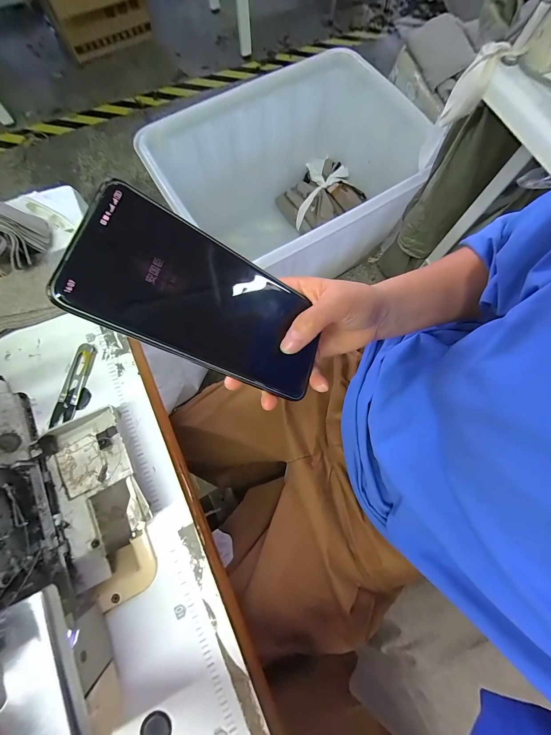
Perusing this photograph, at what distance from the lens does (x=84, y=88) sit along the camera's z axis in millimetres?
1412

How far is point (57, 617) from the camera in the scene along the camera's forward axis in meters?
0.193

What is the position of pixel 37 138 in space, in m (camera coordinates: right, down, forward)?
(-1.071, -1.033, 1.326)

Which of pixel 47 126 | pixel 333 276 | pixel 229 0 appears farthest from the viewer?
pixel 229 0

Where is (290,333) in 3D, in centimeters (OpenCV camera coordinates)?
(1.1, -2.3, 20.6)

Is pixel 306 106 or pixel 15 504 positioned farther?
pixel 306 106

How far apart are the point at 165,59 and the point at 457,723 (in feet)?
8.115

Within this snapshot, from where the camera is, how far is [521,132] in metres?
0.481

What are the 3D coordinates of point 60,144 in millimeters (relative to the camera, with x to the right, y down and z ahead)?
(-973, -1010, 1333)

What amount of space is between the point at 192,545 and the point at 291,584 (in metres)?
0.216

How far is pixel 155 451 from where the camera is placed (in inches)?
12.36

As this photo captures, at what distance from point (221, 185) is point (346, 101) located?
0.491 meters

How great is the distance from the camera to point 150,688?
0.846 ft

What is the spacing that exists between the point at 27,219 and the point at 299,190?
1.078 m

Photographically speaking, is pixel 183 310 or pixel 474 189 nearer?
pixel 183 310

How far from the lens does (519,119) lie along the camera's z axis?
476 millimetres

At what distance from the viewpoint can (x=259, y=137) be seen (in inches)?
39.39

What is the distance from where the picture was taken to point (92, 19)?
143.1 centimetres

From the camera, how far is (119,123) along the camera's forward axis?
1.418 metres

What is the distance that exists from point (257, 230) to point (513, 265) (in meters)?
1.175

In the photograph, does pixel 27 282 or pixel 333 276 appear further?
pixel 333 276

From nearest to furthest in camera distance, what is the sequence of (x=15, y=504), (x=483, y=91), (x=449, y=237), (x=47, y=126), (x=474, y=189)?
1. (x=15, y=504)
2. (x=483, y=91)
3. (x=474, y=189)
4. (x=449, y=237)
5. (x=47, y=126)

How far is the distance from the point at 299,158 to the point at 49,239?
3.484ft
